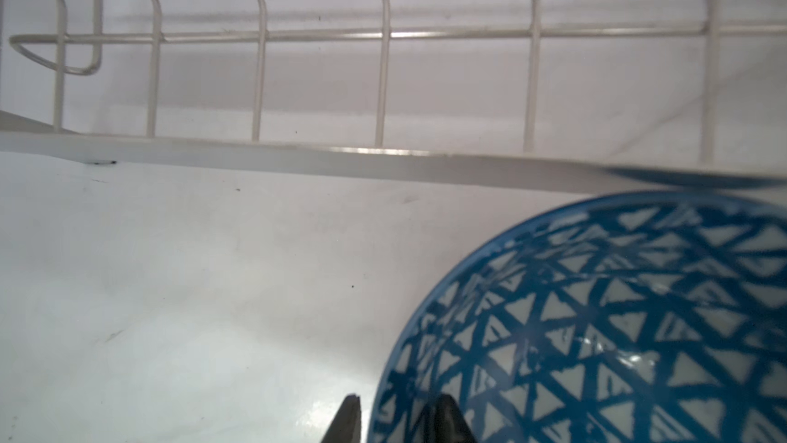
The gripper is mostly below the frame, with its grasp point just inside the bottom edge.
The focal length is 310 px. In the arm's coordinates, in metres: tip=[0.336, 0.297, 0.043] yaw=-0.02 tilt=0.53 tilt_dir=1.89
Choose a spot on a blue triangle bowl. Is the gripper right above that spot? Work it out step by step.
Blue triangle bowl: at (632, 358)
Spot straight below the gripper: (397, 415)
Error right in the image ~ 0.078 m
Error up in the image ~ 0.014 m
Image right, in the arm's axes = (cos(yaw), sin(yaw)) = (cos(-0.02), sin(-0.02)) = (1.000, -0.020)
Image up, in the arm's axes = (-sin(yaw), cos(yaw)) = (0.020, 1.000)
Move = error right * image right + error up * image up = 0.078 * (1.000, -0.020) + 0.014 * (0.020, 1.000) = (0.078, 0.012) m
Goal = tip + move = (0.336, 0.297) + (0.078, 0.012) = (0.414, 0.309) m
Length of the move = sqrt(0.078**2 + 0.012**2) = 0.079 m
Lined up (within 0.02 m)? 0.079 >= 0.02, so no
